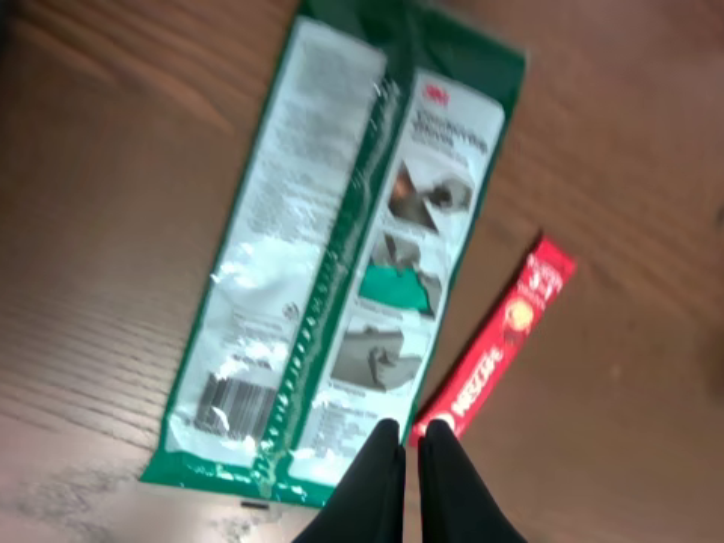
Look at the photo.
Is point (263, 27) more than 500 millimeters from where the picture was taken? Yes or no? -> no
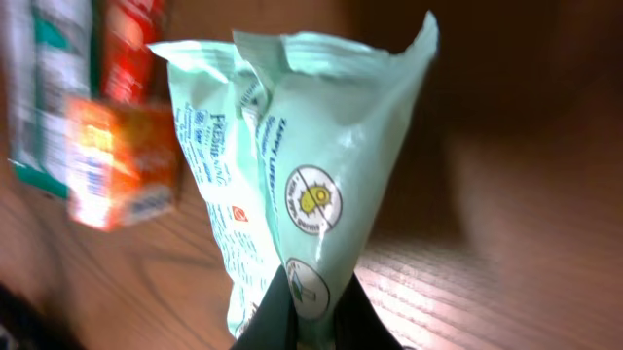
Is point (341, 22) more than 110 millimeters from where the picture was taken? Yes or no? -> yes
